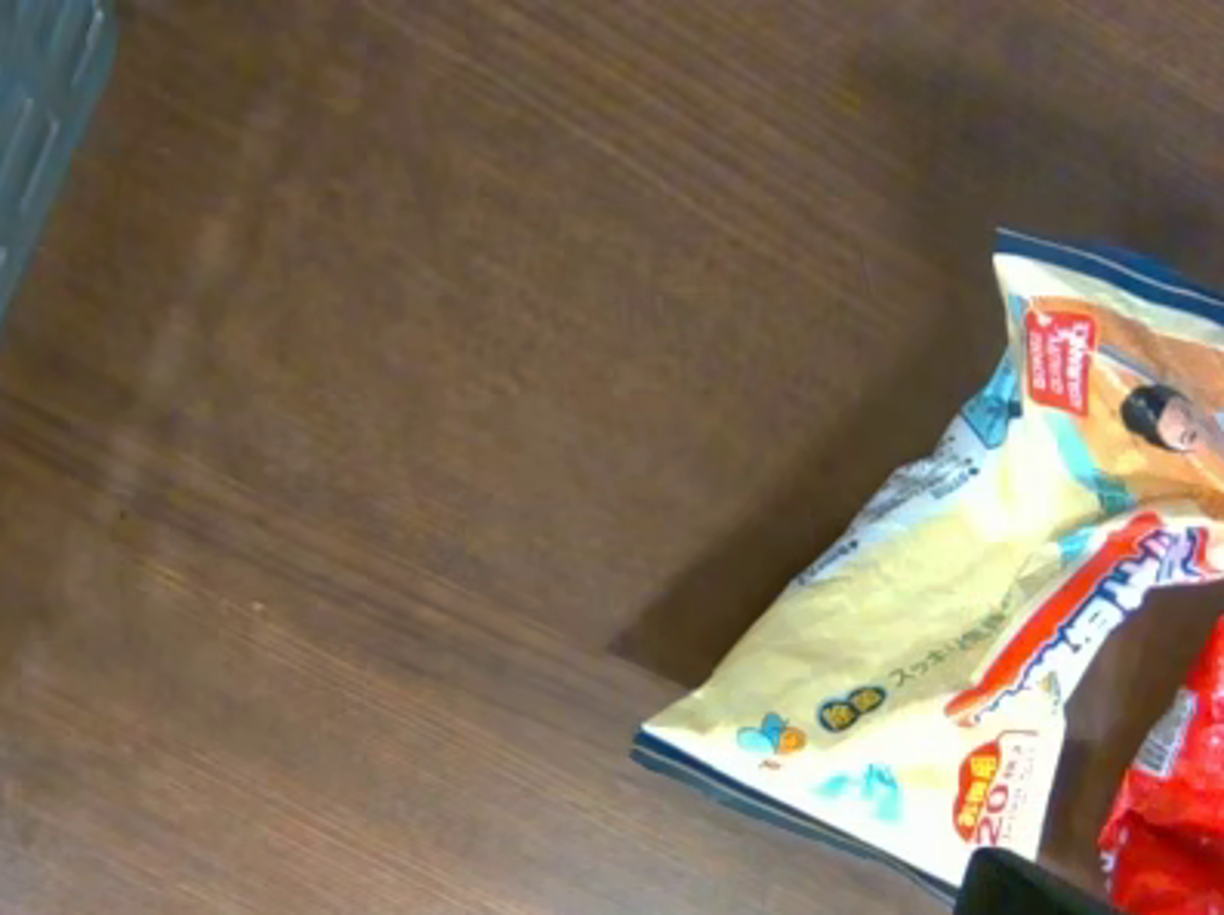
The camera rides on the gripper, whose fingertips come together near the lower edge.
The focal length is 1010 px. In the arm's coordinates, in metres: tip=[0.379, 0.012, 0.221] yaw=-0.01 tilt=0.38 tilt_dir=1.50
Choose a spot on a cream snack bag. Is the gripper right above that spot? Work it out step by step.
Cream snack bag: at (1166, 442)
Spot straight below the gripper: (447, 604)
Gap right in the image ≈ 0.170 m
Gap up in the image ≈ 0.052 m
Image right, in the arm's axes = (cos(yaw), sin(yaw)) = (cos(-0.01), sin(-0.01)) = (1.000, -0.010)
Image up, in the arm's axes = (-sin(yaw), cos(yaw)) = (0.010, 1.000)
Move = gap right × image right + gap up × image up = 0.170 × (1.000, -0.010) + 0.052 × (0.010, 1.000) = (0.171, 0.050) m
Goal = tip + move = (0.379, 0.012) + (0.171, 0.050) = (0.550, 0.062) m
Length of the move = √(0.171² + 0.050²) = 0.178 m
Lined up (within 0.02 m)? 0.178 ≥ 0.02, so no
